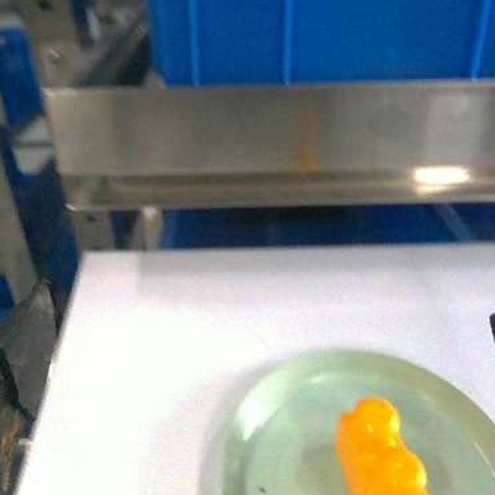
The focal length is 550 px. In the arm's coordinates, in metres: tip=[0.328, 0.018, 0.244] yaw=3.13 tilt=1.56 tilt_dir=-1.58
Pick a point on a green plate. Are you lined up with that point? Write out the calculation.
Green plate: at (281, 454)
Going straight down, the gripper lands: below the picture
Error right in the picture ≈ 0.015 m
Error up in the picture ≈ 0.138 m
Picture right, in the arm's axes = (cos(yaw), sin(yaw)) = (cos(3.13), sin(3.13)) = (-1.000, 0.012)
Picture up, in the arm's axes = (-sin(yaw), cos(yaw)) = (-0.012, -1.000)
Move = error right × picture right + error up × picture up = 0.015 × (-1.000, 0.012) + 0.138 × (-0.012, -1.000) = (-0.017, -0.138) m
Goal = tip + move = (0.328, 0.018) + (-0.017, -0.138) = (0.311, -0.120) m
Length of the move = √((-0.017)² + (-0.138)²) = 0.139 m
Lined up (within 0.02 m)? 0.139 ≥ 0.02, so no
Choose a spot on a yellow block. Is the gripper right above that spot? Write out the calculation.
Yellow block: at (383, 470)
Going straight down, the gripper lands: below the picture
Error right in the picture ≈ 0.066 m
Error up in the picture ≈ 0.100 m
Picture right, in the arm's axes = (cos(yaw), sin(yaw)) = (cos(3.13), sin(3.13)) = (-1.000, 0.012)
Picture up, in the arm's axes = (-sin(yaw), cos(yaw)) = (-0.012, -1.000)
Move = error right × picture right + error up × picture up = 0.066 × (-1.000, 0.012) + 0.100 × (-0.012, -1.000) = (-0.067, -0.099) m
Goal = tip + move = (0.328, 0.018) + (-0.067, -0.099) = (0.261, -0.081) m
Length of the move = √((-0.067)² + (-0.099)²) = 0.120 m
Lined up (within 0.02 m)? 0.120 ≥ 0.02, so no
